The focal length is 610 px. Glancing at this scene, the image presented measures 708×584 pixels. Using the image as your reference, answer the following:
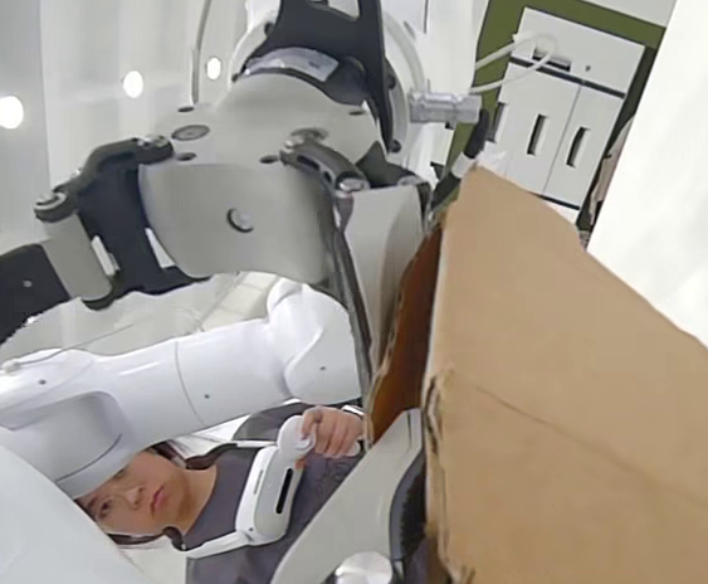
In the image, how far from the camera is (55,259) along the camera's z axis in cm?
18.9

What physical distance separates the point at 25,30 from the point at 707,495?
5765 mm

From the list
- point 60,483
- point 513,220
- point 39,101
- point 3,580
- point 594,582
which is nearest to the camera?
point 594,582

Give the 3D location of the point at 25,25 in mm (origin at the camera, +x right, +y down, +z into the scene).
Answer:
(-2328, -1881, 4973)

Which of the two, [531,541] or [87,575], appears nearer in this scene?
[531,541]

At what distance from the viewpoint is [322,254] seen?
0.192 m

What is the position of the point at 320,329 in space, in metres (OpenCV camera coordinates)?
(-0.028, 0.031, 0.516)

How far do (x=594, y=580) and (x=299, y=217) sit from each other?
0.143 m

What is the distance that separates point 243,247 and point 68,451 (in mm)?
440

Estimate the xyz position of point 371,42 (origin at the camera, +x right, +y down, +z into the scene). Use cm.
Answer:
(0.7, -8.9, 23.4)

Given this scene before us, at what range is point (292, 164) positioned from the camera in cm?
18.1

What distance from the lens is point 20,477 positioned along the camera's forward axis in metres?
0.436

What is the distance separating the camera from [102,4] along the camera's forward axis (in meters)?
5.464

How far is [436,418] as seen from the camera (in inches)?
3.16

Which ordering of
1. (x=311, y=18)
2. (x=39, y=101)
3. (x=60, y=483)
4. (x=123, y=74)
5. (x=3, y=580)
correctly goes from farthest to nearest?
(x=123, y=74) > (x=39, y=101) > (x=60, y=483) > (x=3, y=580) > (x=311, y=18)

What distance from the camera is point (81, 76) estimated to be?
5.397 m

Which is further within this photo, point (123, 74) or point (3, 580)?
point (123, 74)

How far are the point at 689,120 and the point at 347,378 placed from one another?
33.9 cm

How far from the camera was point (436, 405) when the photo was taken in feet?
0.269

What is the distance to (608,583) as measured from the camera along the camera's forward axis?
0.064m

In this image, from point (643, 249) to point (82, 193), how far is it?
42.5 centimetres

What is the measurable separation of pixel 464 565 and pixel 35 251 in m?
0.164

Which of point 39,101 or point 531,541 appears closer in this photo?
point 531,541
